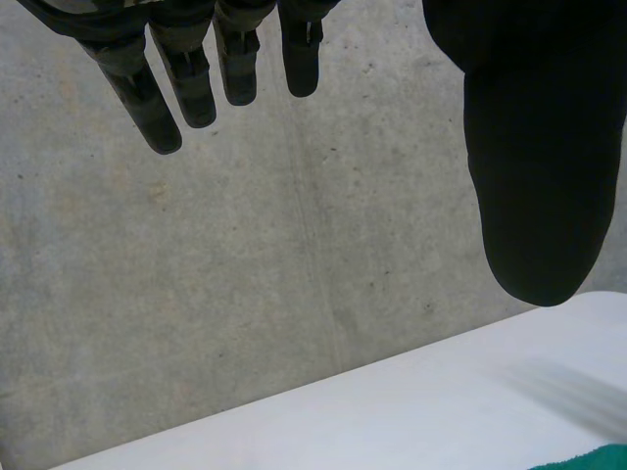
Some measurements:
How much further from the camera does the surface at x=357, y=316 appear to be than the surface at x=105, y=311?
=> Estimated 115 millimeters.
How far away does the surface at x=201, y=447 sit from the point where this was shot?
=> Depth: 606 millimeters.
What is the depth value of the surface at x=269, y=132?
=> Maybe 703 millimeters.
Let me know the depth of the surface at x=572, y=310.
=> The depth is 808 millimeters.
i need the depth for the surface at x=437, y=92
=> Looks like 791 millimeters.
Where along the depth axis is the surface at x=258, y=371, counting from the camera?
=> Close to 711 millimeters.
